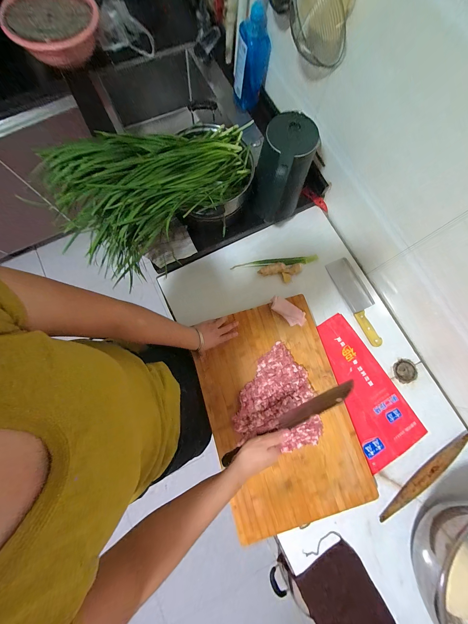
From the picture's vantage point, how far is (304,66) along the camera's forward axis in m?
0.555

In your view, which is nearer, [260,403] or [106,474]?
[106,474]

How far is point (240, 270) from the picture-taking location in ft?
2.419

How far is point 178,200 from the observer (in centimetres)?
49.9

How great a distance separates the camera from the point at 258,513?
0.568 metres

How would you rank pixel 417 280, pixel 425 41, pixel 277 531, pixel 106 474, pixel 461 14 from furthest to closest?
pixel 417 280
pixel 277 531
pixel 425 41
pixel 461 14
pixel 106 474

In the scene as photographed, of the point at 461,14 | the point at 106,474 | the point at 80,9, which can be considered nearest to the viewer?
the point at 106,474

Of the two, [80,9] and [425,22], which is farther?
[80,9]

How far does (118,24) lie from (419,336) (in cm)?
151.8

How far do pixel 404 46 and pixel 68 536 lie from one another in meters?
0.885

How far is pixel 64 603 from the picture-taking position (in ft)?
0.595

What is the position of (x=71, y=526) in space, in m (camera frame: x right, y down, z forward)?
(-0.140, 0.186, 0.197)

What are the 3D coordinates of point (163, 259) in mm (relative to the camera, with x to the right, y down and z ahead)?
(-197, -147, 640)

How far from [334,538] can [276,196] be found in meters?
0.895

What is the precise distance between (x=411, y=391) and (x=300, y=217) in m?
0.629

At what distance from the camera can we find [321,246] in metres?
0.744

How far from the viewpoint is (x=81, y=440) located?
227mm

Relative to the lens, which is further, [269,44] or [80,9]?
[80,9]

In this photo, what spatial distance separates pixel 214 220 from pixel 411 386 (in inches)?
29.12

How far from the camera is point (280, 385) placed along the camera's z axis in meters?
0.620

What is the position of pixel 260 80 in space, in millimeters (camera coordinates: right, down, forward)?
(90, -778, 765)

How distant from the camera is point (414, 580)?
55.4 cm

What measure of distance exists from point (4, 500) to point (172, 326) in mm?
339
